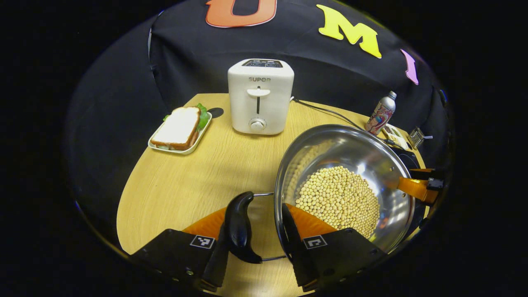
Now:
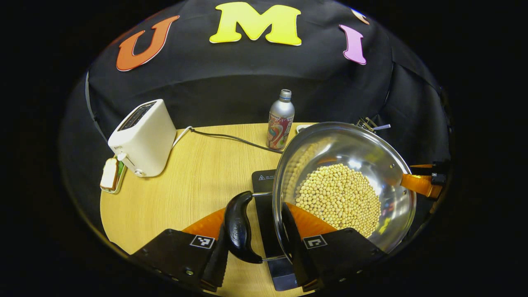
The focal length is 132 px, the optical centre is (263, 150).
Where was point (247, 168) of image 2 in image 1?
hidden
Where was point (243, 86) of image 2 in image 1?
[340, 77]
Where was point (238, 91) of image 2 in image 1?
[335, 79]
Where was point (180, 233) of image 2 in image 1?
on the gripper
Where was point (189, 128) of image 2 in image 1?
[292, 98]
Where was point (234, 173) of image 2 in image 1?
hidden
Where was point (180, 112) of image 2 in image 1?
hidden
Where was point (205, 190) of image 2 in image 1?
hidden
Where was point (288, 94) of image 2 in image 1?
[394, 94]
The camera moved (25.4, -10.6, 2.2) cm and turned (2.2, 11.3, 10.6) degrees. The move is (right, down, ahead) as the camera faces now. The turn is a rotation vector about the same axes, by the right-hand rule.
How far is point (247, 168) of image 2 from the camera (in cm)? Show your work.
Same point in image 1: hidden, so can't triangulate
Depth by eye ≈ 33.6 cm
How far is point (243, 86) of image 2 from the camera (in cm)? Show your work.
Same point in image 1: (340, 77)
Lens distortion: too large to triangulate
Depth by eye ≈ 46.3 cm
